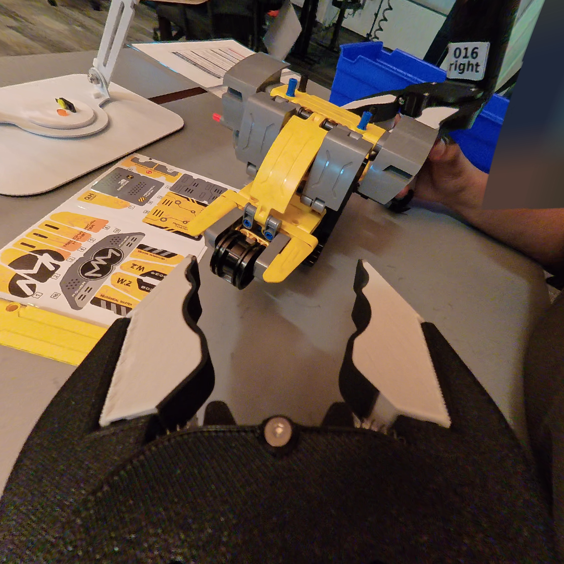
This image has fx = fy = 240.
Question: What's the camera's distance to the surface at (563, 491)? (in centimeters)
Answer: Approx. 16.0 cm.

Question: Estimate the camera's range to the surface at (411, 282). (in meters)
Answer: Approx. 0.256 m.

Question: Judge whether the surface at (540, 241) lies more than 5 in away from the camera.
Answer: Yes.

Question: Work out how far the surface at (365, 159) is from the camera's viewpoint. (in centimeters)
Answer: Approx. 13.6 cm.

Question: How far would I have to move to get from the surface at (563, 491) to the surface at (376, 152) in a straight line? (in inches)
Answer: Approx. 10.1 in.

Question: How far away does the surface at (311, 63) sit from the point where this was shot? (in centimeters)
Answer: Approx. 323.0 cm.

